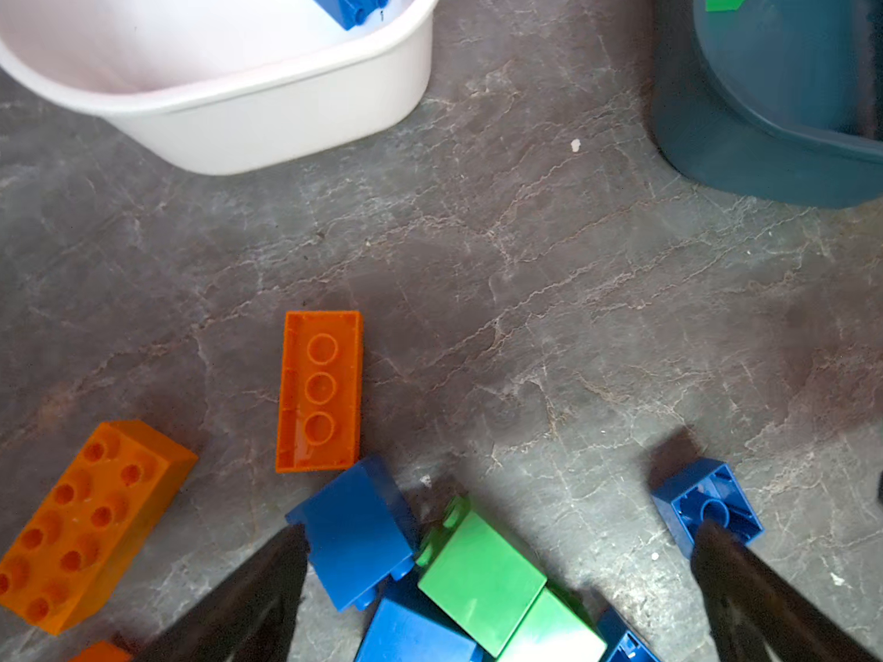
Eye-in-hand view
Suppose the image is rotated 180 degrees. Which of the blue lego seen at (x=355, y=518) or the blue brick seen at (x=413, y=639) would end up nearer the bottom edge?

The blue lego

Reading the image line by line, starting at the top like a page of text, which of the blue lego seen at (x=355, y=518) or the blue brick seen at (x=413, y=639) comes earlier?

The blue lego

